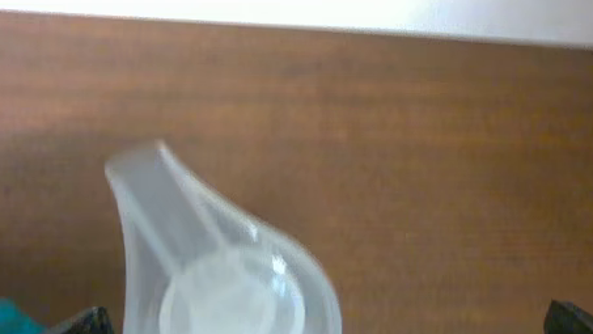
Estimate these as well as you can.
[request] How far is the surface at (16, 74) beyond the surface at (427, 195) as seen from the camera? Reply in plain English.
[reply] Approximately 5.4 cm.
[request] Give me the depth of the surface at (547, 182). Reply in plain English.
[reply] Estimated at 30.9 cm.
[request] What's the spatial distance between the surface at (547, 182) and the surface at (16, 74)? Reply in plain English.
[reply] About 42.3 cm.
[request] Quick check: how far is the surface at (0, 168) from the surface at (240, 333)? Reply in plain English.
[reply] Roughly 19.8 cm in a straight line.
